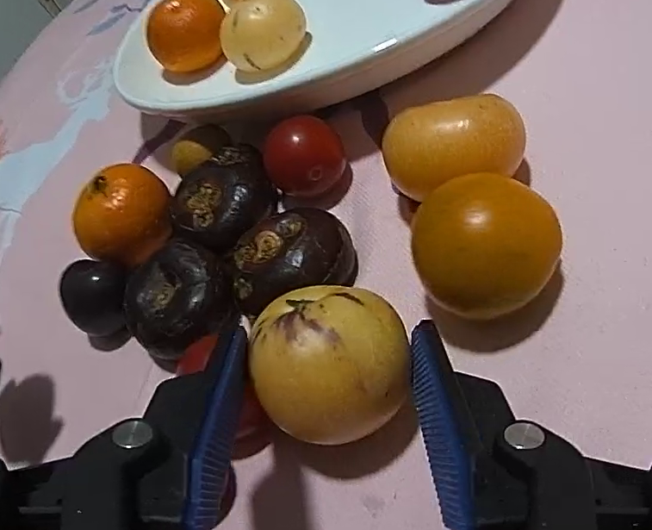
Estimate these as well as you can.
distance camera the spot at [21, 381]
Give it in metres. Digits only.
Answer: 0.210
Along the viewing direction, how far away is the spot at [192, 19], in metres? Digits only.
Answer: 0.249
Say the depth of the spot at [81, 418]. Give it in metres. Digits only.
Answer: 0.183
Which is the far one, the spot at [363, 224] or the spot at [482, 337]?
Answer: spot at [363, 224]
